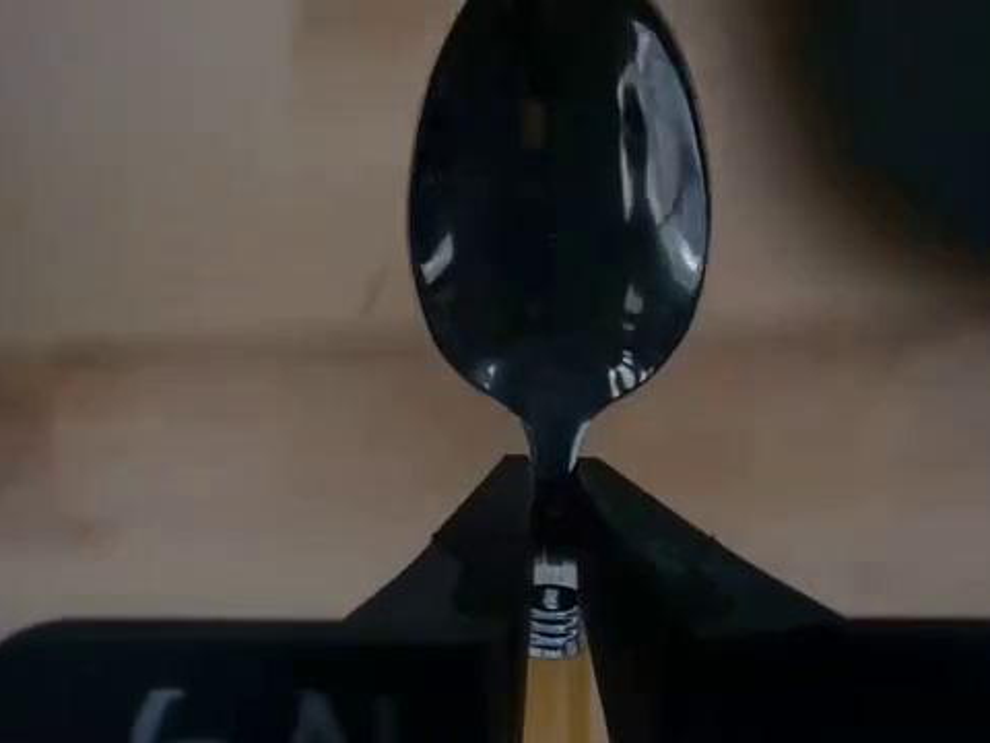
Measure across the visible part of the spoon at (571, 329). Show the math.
Real size ≈ 3.6 cm
Edges: (427, 329), (687, 329)
Size in the image = 687 - 427 = 260 px
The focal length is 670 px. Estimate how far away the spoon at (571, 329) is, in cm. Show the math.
Distance from the camera = focal length × real size / size in the image = 670 × 3.6 / 260 = 9.3 cm
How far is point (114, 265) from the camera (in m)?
0.14
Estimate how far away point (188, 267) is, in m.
0.14
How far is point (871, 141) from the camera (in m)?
0.14
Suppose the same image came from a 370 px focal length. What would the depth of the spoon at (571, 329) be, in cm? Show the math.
Distance from the camera = focal length × real size / size in the image = 370 × 3.6 / 260 = 5.1 cm
